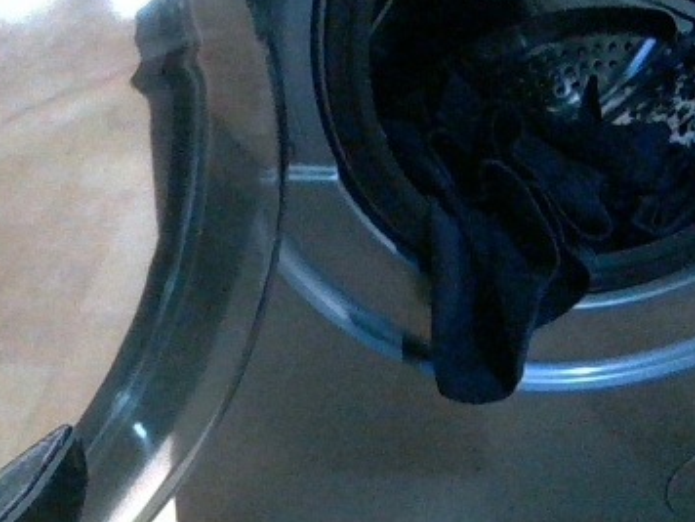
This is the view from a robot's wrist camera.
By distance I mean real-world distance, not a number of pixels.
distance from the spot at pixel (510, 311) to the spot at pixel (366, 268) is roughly 11.5 cm
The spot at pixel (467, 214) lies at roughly 59.0 cm from the camera.
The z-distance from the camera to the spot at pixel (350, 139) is 53.2 cm.
